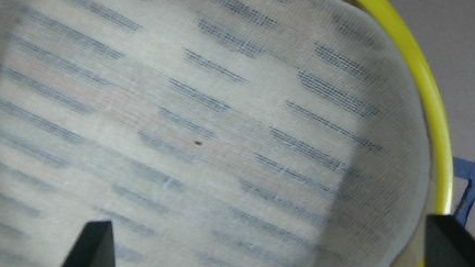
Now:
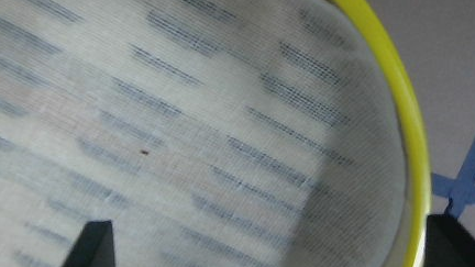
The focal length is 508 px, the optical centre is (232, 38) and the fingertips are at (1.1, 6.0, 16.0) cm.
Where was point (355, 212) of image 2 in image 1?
[385, 191]
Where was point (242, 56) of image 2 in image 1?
[282, 57]
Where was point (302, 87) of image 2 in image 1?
[336, 82]
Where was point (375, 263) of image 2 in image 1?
[404, 236]
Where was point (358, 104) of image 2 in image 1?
[387, 97]
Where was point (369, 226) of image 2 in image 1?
[398, 204]
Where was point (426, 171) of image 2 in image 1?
[448, 155]
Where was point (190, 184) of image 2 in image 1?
[238, 170]
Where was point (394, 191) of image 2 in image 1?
[419, 173]
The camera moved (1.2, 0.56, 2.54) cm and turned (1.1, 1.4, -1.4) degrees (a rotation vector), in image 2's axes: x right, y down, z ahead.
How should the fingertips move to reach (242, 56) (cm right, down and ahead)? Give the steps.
Same point in image 1: (282, 57)
Lens distortion: small
Corrected for the turn = (282, 57) rotated by (-1.1, -1.4, 1.4) degrees = (269, 68)
Disparity in x = 269 - 242 = 27 px
Pixels from centre = 269 - 232 = 37 px
Depth = (focal length · move right - pixels from centre · move ahead) / disparity = (508 · 1.2 - 37 · 2.54) / 27 = (609.6 - 93.98) / 27 = 515.62 / 27 = 19.1 cm
Right of the camera = (x - centre x) · depth / focal length = (242 - 232) · 19.1 / 508 = 0.4 cm
Down from the camera = (y - centre y) · depth / focal length = (56 - 38) · 19.1 / 508 = 0.7 cm
From the fingertips = (right, down, depth) - fingertips = (0.4, 0.7, 19.1) - (1.1, 6.0, 16.0) = (-0.7, -5.3, 3.1) cm
Between the fingers? no
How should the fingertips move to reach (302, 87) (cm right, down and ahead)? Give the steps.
Same point in image 1: (336, 82)
Lens distortion: small
Corrected for the turn = (336, 82) rotated by (-1.1, -1.4, 1.4) degrees = (322, 94)
Disparity in x = 322 - 302 = 20 px
Pixels from centre = 322 - 232 = 90 px
Depth = (focal length · move right - pixels from centre · move ahead) / disparity = (508 · 1.2 - 90 · 2.54) / 20 = (609.6 - 228.6) / 20 = 381 / 20 = 19.1 cm
Right of the camera = (x - centre x) · depth / focal length = (302 - 232) · 19.1 / 508 = 2.6 cm
Down from the camera = (y - centre y) · depth / focal length = (87 - 38) · 19.1 / 508 = 1.8 cm
From the fingertips = (right, down, depth) - fingertips = (2.6, 1.8, 19.1) - (1.1, 6.0, 16.0) = (1.5, -4.2, 3.1) cm
Between the fingers? no
